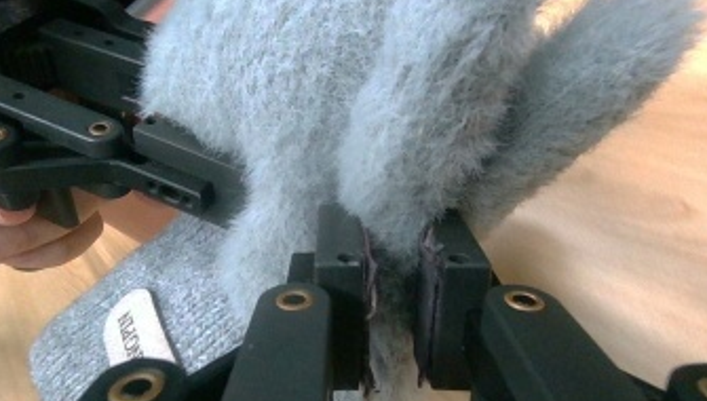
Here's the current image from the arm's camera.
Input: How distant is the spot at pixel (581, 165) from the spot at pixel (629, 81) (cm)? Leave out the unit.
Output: 17
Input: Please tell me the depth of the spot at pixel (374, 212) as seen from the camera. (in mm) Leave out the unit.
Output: 91
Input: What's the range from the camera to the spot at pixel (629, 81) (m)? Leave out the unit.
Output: 0.08
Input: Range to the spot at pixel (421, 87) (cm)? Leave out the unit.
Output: 8
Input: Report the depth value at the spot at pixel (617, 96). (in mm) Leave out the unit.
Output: 84
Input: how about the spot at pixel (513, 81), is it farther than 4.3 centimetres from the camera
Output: yes
